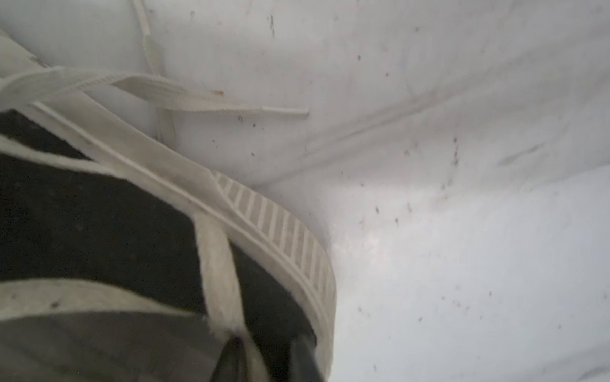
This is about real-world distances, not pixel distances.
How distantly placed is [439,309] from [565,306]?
2.05 inches

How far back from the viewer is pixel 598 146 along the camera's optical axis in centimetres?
13.9

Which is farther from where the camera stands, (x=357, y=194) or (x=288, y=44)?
(x=357, y=194)

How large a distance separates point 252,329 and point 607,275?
0.152 metres

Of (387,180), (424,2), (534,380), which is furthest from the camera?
(534,380)

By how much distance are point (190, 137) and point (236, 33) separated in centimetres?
4.0

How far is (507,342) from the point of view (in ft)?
0.549

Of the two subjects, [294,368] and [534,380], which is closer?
[294,368]

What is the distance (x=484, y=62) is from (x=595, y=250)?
8.7cm

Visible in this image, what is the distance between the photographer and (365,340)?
0.537 ft

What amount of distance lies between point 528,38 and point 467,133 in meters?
0.035

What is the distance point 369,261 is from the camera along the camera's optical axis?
15.0cm

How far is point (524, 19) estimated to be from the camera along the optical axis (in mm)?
123

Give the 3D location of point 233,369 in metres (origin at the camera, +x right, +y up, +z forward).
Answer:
(-0.017, -0.038, 0.082)

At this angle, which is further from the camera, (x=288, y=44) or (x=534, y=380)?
(x=534, y=380)

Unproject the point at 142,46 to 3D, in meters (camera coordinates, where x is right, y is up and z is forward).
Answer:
(-0.060, 0.049, 0.115)

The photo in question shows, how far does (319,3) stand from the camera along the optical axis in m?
0.116

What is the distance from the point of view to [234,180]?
13.4 cm

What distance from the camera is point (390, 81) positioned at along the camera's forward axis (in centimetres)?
12.6

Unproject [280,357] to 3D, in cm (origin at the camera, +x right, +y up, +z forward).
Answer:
(-0.7, -4.0, 9.3)

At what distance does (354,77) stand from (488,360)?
0.439 feet

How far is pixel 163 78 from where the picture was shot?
0.117 metres

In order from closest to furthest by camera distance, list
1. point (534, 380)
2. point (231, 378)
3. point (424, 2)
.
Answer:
point (231, 378) < point (424, 2) < point (534, 380)
